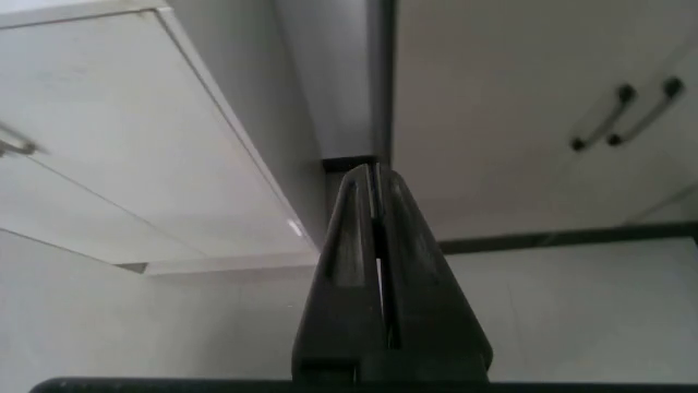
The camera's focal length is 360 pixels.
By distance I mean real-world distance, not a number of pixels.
Operator: How far from the spot at pixel (322, 145) is the spot at pixel (215, 290)?
Robot: Roughly 541 mm.
Operator: Does the spot at pixel (215, 290) appear deeper in the image than the spot at pixel (623, 114)? Reply YES or NO.
Robot: YES.
Operator: Depth of the spot at pixel (533, 372) from the viewer?
Robot: Roughly 945 mm.
